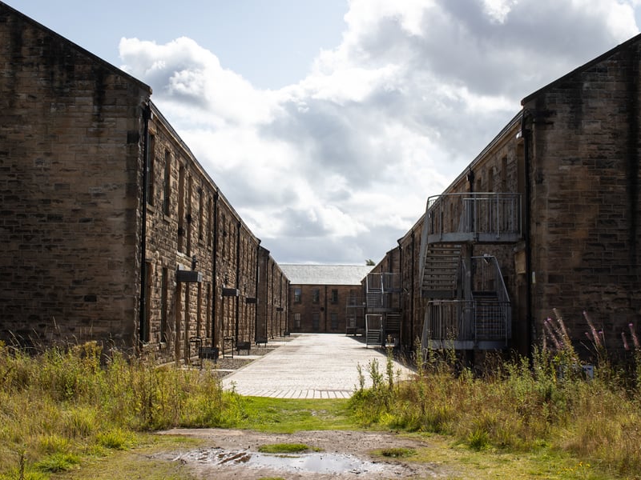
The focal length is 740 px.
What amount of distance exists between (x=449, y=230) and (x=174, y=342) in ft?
42.1

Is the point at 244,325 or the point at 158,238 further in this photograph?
the point at 244,325

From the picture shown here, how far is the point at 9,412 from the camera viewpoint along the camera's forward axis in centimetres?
853

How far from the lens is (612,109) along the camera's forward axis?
1677cm

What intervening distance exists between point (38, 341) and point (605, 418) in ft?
38.8

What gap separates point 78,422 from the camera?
8390 millimetres

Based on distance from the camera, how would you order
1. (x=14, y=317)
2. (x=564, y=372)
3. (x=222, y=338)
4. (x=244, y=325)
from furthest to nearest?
(x=244, y=325) > (x=222, y=338) > (x=14, y=317) > (x=564, y=372)

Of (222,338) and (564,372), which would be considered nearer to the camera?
(564,372)

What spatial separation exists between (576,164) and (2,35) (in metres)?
13.2

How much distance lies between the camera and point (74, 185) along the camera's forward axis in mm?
16158

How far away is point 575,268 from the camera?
1629 centimetres

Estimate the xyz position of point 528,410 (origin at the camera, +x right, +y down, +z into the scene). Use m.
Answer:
(2.56, 2.10, 9.12)

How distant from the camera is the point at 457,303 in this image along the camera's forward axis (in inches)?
675

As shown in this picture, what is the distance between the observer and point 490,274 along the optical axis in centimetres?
2044

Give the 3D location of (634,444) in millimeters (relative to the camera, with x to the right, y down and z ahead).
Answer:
(3027, 1971, 7148)

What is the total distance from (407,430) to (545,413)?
6.01 feet

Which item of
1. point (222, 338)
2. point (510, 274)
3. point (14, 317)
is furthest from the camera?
point (222, 338)

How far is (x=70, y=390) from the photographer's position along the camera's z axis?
33.1ft

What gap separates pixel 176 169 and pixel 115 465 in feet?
47.7

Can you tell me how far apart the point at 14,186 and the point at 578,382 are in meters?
12.4

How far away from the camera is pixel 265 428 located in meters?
9.94

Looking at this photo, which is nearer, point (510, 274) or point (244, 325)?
point (510, 274)

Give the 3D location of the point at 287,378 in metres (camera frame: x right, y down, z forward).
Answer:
(-0.83, 3.43, 18.29)
